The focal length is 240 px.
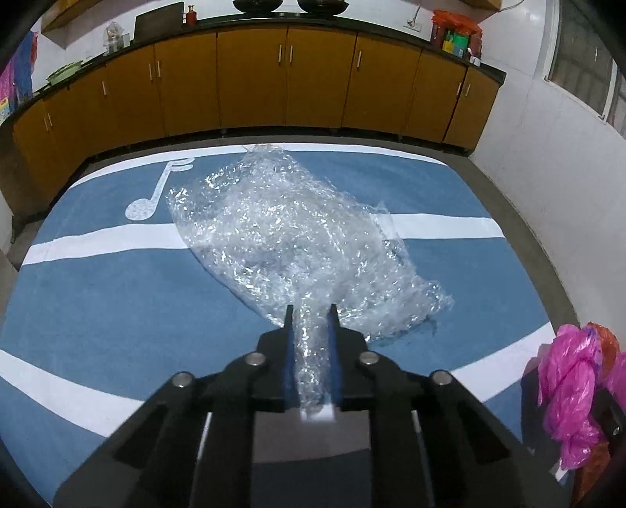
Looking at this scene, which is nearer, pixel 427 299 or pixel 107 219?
pixel 427 299

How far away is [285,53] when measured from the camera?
3.053ft

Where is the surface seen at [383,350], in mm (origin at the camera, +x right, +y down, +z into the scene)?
(38, 51, 118)

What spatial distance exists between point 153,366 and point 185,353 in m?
0.02

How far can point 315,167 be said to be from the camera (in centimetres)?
22.2

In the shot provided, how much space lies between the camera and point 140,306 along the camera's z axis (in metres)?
0.12

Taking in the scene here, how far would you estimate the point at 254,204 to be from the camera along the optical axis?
5.88 inches

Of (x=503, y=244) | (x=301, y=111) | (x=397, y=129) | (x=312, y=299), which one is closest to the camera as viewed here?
(x=312, y=299)

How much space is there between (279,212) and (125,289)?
11.6 centimetres

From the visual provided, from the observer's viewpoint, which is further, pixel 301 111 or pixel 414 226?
pixel 301 111

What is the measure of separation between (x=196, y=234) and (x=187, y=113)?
56.07 inches

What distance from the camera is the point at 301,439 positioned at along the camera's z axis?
87mm

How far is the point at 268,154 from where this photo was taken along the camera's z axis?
185 millimetres

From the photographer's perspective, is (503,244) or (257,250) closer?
(257,250)

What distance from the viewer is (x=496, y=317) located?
0.14 metres

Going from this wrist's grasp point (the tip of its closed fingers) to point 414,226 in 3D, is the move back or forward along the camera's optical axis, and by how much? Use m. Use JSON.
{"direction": "forward", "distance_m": 0.053}

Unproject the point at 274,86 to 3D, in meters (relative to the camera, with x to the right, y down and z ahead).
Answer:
(-0.208, -0.940, 1.082)

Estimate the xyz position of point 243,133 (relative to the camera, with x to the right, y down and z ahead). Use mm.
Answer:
(-424, -757, 1313)

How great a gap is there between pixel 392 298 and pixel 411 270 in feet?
0.10

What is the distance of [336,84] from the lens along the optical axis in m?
1.11

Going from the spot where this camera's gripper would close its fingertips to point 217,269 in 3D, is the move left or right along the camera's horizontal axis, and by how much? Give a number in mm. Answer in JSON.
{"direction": "left", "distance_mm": 55}

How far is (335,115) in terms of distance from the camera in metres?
1.27

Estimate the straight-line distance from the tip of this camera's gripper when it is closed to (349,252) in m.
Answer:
0.04

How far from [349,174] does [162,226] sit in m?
0.17

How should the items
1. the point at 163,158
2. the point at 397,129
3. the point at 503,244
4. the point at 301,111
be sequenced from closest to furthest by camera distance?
the point at 503,244 → the point at 163,158 → the point at 301,111 → the point at 397,129

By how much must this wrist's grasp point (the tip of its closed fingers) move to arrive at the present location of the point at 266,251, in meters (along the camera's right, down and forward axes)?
(-0.025, -0.037, 0.002)

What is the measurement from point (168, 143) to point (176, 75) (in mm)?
476
